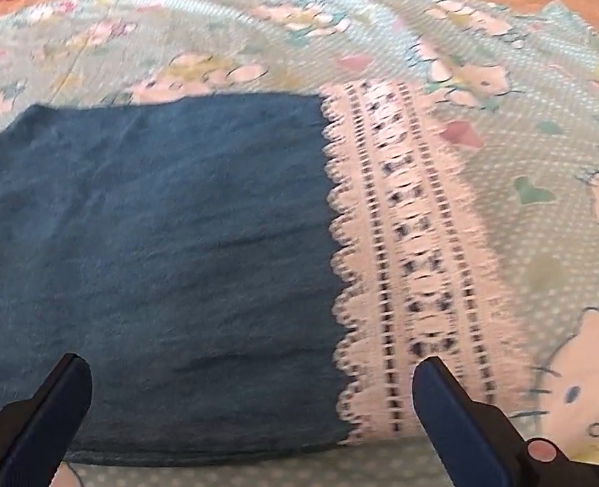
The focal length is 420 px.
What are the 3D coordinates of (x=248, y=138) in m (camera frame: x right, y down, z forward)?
(-0.028, -0.059, 0.234)

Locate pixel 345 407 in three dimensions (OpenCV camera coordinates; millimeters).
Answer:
(17, 57, 141)

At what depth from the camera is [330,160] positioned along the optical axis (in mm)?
215

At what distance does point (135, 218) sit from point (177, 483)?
0.415 feet

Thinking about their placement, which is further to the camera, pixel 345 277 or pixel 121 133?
pixel 121 133

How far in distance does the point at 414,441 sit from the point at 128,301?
0.421 feet

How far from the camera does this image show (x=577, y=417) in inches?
5.35

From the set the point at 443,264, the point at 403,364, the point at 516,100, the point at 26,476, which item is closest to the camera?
the point at 26,476

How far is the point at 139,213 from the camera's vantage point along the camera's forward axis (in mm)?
201

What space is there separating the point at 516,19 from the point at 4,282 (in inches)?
22.69

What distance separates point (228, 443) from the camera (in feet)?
0.445

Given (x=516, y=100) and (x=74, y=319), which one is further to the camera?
(x=516, y=100)

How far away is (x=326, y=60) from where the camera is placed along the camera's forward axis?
331 mm

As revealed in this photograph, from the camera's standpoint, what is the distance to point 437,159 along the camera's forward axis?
0.204 meters

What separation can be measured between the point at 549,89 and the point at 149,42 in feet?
1.246

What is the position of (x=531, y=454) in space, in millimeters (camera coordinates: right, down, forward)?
(48, 42, 68)

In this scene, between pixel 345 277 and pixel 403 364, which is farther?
pixel 345 277

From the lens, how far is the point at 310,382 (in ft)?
0.480

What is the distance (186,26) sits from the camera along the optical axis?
38.5 cm

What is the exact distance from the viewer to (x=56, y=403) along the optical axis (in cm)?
8.0

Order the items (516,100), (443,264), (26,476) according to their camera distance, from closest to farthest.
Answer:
(26,476) < (443,264) < (516,100)

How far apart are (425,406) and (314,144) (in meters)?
0.157

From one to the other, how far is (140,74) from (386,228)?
10.38 inches
